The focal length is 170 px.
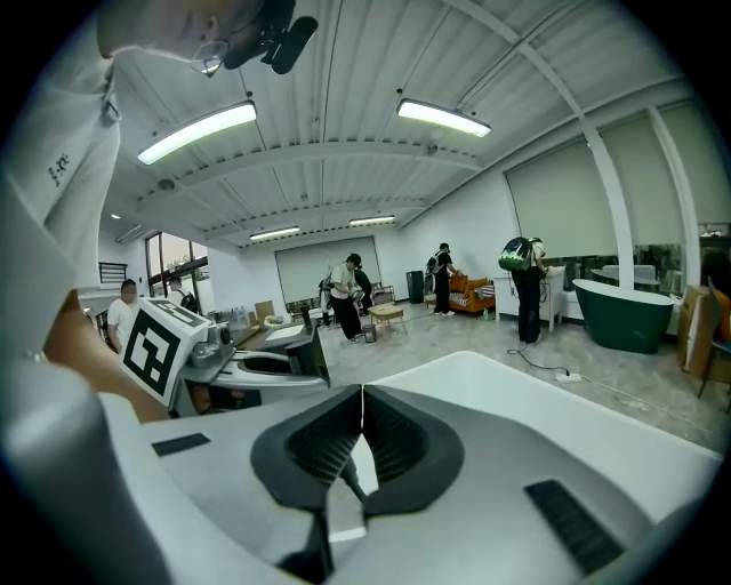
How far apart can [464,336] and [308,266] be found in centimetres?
391.4

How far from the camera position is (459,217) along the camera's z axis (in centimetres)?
326.4

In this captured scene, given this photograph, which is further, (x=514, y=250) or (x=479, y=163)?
(x=479, y=163)

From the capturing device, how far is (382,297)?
16.044ft

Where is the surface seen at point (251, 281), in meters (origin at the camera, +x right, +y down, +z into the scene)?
(-3.186, -0.453, 4.274)

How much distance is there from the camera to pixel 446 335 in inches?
94.59

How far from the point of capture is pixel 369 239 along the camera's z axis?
15.304ft

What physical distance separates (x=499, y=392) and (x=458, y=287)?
308.8 centimetres

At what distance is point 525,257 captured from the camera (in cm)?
129.2

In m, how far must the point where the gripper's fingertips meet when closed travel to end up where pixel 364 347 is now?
2.58

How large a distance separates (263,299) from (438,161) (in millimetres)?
5027

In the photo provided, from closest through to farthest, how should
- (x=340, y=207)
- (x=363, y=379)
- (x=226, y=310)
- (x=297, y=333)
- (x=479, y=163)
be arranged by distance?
(x=297, y=333)
(x=363, y=379)
(x=479, y=163)
(x=340, y=207)
(x=226, y=310)

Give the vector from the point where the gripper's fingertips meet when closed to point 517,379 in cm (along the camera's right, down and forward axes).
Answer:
(63.7, 28.9, 43.9)

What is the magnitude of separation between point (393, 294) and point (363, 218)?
2.28 metres

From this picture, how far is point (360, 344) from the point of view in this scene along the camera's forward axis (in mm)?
2752

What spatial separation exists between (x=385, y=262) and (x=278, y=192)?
10.662 ft

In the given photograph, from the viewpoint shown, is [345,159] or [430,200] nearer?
[345,159]

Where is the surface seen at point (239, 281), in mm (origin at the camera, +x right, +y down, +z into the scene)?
(-3575, -459, 4203)

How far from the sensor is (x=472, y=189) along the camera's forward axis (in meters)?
2.75

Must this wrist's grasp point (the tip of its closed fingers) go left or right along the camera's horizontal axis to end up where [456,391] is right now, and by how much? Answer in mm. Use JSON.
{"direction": "right", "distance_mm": 473}

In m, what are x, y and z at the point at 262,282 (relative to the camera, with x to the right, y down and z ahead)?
(-2.883, -0.419, 4.334)

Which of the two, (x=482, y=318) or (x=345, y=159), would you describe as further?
(x=482, y=318)

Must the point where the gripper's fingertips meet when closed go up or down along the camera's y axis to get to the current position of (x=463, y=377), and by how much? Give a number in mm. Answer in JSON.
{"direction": "down", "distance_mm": 363}

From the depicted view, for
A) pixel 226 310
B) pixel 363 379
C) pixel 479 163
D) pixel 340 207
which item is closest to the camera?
pixel 363 379

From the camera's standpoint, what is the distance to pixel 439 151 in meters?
2.01

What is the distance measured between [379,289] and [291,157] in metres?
3.77

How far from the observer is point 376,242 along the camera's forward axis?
4765 millimetres
